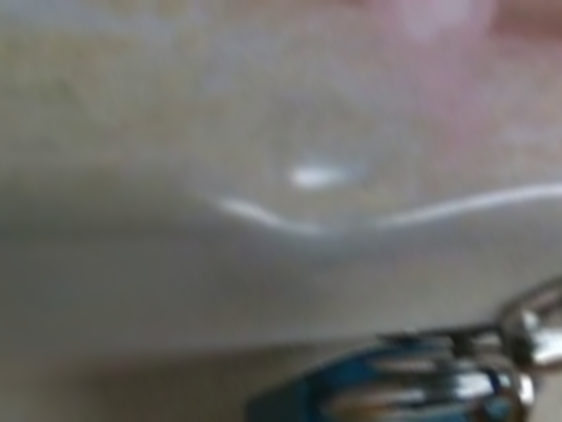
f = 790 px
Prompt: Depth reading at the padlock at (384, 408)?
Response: 8.6 cm

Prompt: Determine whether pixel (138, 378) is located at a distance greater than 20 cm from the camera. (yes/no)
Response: No

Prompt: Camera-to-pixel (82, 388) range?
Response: 10.9 cm

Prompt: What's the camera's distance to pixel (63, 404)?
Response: 10.8 cm

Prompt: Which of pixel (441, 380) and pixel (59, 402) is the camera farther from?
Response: Pixel (59, 402)

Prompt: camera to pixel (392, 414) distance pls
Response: 8.7 cm

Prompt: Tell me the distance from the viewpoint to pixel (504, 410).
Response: 8.6 cm

